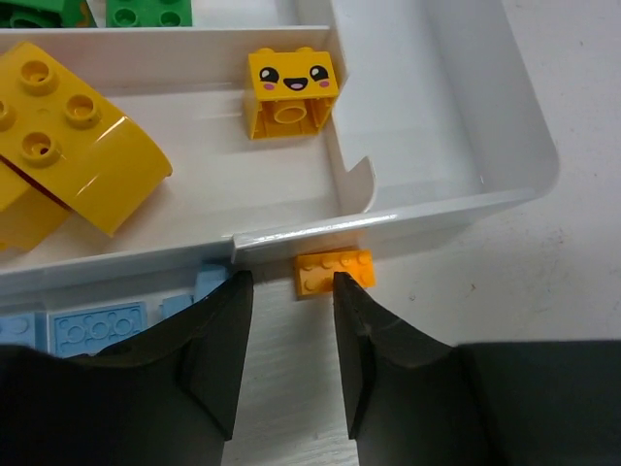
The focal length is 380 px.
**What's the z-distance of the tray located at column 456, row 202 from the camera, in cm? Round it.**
13cm

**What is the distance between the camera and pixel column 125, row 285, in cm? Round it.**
14cm

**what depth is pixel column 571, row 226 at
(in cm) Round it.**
20cm

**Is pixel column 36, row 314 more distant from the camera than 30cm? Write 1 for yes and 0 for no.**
0

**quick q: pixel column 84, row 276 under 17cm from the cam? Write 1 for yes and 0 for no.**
1

